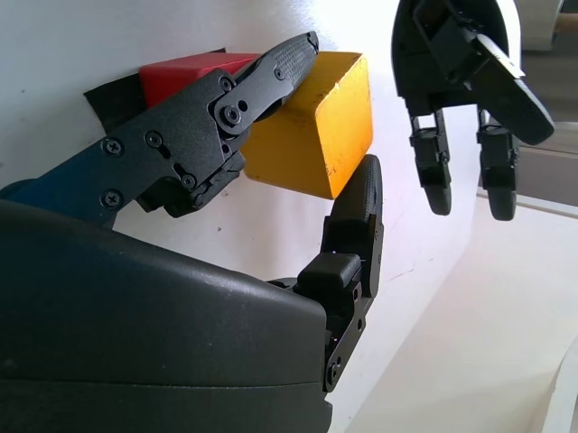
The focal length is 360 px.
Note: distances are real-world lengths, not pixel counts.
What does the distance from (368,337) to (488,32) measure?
0.429m

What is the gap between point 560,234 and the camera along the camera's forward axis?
2.441 feet

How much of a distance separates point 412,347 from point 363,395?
13.4cm

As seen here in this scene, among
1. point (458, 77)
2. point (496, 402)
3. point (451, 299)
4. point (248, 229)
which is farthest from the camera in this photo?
point (451, 299)

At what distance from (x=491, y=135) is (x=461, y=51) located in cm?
6.4

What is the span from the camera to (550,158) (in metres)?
0.947

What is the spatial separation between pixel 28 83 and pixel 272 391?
154 millimetres

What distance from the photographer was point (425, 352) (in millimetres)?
635

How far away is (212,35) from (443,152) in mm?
183

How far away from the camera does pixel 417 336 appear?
0.659 metres

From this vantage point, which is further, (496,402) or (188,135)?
(496,402)

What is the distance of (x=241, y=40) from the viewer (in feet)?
0.702

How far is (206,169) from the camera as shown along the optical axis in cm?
8.6

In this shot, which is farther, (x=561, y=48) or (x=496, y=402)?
(x=561, y=48)

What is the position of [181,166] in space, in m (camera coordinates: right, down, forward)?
(-0.026, -0.012, 0.082)

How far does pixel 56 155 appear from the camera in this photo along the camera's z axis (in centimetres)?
16.0

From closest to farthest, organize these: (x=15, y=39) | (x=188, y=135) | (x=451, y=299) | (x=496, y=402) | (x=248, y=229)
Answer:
(x=188, y=135)
(x=15, y=39)
(x=248, y=229)
(x=496, y=402)
(x=451, y=299)

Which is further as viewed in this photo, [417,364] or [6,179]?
[417,364]

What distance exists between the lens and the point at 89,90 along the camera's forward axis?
0.160m

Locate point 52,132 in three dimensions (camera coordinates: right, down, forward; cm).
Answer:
(-10.8, -3.8, 15.5)

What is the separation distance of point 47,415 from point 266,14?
0.757 feet

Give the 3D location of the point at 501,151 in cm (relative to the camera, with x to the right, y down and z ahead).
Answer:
(13.3, -4.3, 22.8)

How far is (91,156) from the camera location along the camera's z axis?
68 millimetres
